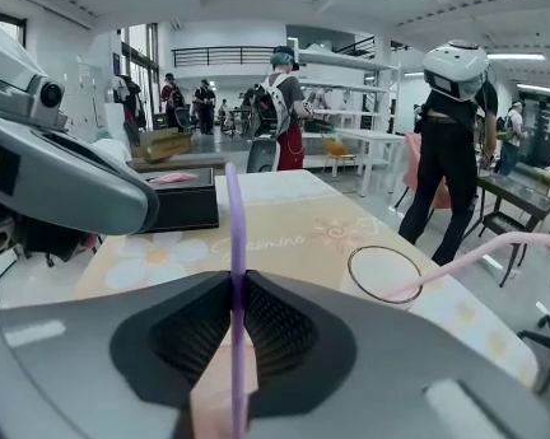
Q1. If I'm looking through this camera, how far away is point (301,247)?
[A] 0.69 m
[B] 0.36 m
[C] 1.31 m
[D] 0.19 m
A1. B

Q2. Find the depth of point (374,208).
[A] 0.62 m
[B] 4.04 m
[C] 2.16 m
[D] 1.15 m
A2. C

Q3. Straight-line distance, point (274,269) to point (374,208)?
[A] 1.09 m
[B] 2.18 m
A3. B

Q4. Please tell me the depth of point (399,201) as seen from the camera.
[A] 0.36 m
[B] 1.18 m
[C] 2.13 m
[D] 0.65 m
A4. C

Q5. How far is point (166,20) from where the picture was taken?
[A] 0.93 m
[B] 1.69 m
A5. B

